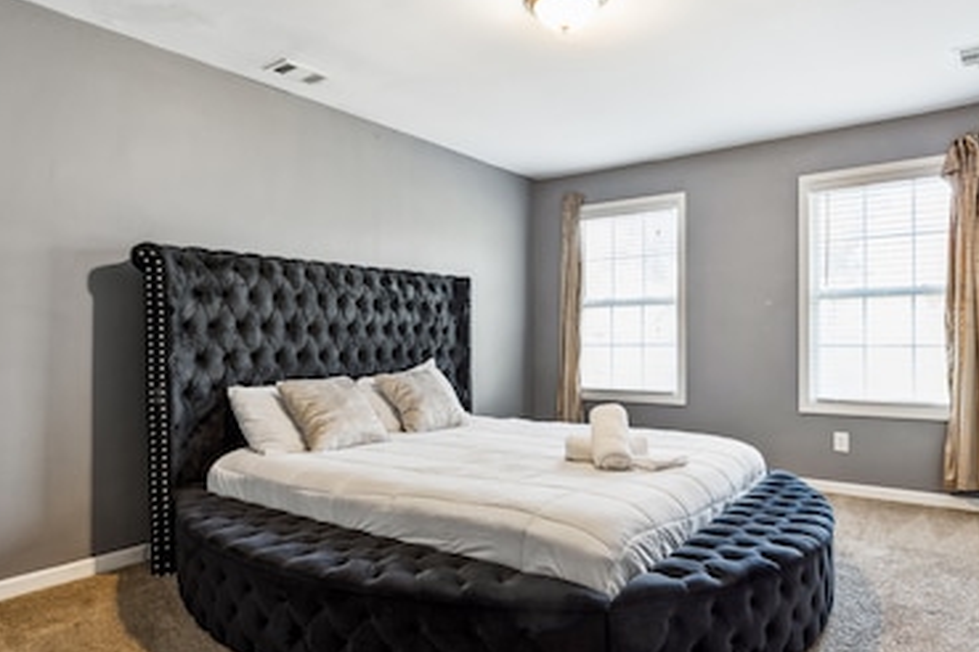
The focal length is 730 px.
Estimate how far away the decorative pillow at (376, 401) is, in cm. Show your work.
Endpoints: (364, 376), (397, 433)
Real span ≈ 35.8 cm
Apparent span = √((397 − 364)² + (433 − 376)²) = 66 px
Depth = focal length × real span / apparent span = 730 × 35.8 / 66 = 396.0 cm
